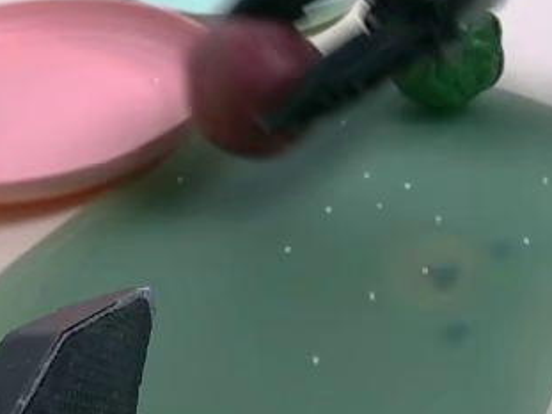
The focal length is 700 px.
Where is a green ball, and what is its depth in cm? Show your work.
Pixel: (442, 84)
Opposite edges: (415, 104), (502, 39)
Apparent size = √((502 - 415)² + (104 - 39)²) = 109 px
True size ≈ 5.4 cm
Distance from the camera = focal length · true size / apparent size = 700 · 5.4 / 109 = 34.7 cm
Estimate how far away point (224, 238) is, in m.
0.295
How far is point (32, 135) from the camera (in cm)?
34.8
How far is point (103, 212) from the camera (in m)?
0.307
